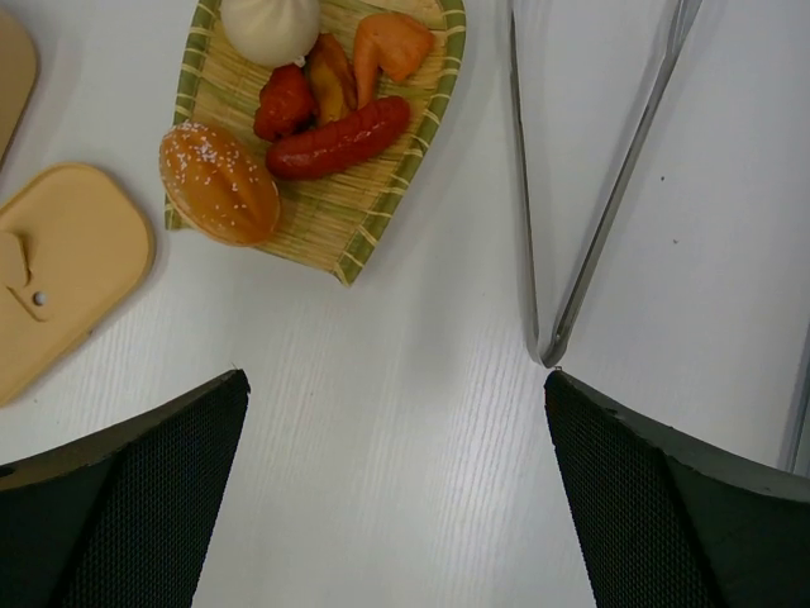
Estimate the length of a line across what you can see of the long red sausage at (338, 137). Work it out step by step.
Physical size ~ 2.8 cm
Opposite edges: (332, 122), (350, 166)
Size in the image = sqrt((350 - 332)**2 + (166 - 122)**2) = 48 px
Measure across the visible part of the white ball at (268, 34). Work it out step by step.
Physical size ~ 5.4 cm
Opposite edges: (225, 34), (318, 34)
Size in the image = 318 - 225 = 93 px
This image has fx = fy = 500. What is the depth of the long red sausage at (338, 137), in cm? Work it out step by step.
Depth = focal length * physical size / size in the image = 500 * 2.8 / 48 = 29.2 cm
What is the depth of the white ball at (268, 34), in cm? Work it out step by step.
Depth = focal length * physical size / size in the image = 500 * 5.4 / 93 = 29.0 cm
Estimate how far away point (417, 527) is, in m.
0.33
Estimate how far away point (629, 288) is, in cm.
32.8
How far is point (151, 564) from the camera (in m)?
0.09
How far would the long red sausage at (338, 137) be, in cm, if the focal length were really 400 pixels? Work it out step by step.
Depth = focal length * physical size / size in the image = 400 * 2.8 / 48 = 23.3 cm
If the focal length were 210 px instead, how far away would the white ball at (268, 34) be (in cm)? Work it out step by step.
Depth = focal length * physical size / size in the image = 210 * 5.4 / 93 = 12.2 cm
